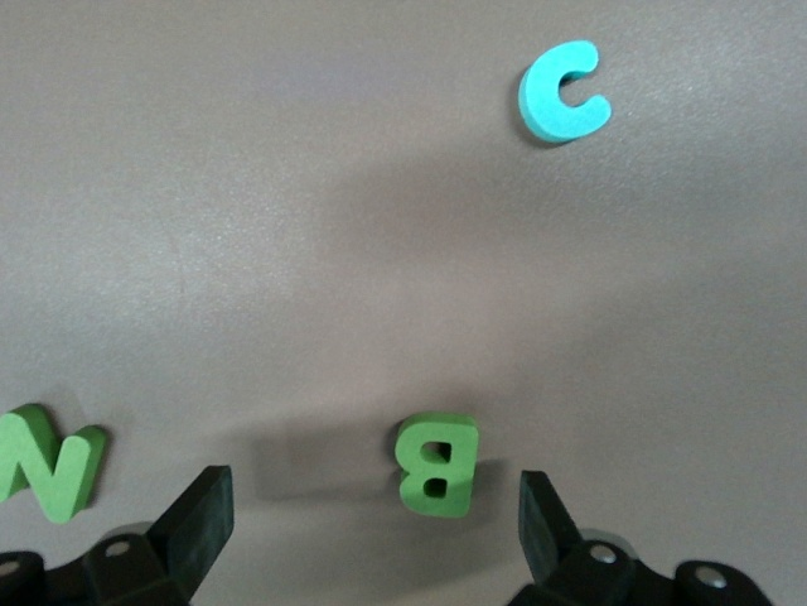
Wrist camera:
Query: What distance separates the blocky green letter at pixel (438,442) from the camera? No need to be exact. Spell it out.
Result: one hundred fifty-six millimetres
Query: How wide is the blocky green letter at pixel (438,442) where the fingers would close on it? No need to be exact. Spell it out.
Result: twenty-four millimetres
